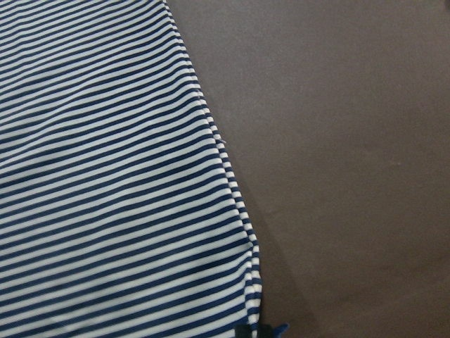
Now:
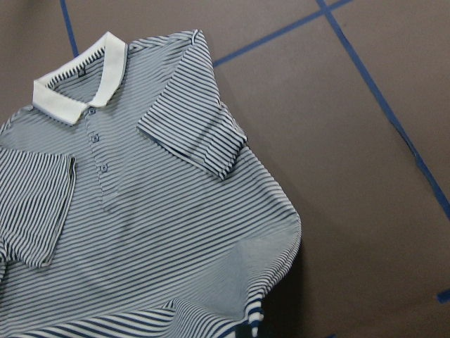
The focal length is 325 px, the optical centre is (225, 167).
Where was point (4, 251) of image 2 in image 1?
out of view
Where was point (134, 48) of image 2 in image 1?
out of view
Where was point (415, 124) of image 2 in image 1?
out of view
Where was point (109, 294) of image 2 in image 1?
out of view
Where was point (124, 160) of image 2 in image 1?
out of view
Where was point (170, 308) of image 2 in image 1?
out of view
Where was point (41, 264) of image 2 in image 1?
out of view
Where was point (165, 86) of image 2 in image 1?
out of view
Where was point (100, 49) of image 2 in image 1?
out of view
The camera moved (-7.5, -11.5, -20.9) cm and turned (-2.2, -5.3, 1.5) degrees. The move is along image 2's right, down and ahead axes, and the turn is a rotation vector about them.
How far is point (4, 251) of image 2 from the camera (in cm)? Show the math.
In image 1: out of view, so can't triangulate
Depth ≈ 48.1 cm
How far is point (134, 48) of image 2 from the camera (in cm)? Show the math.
In image 1: out of view, so can't triangulate
Depth ≈ 54.4 cm
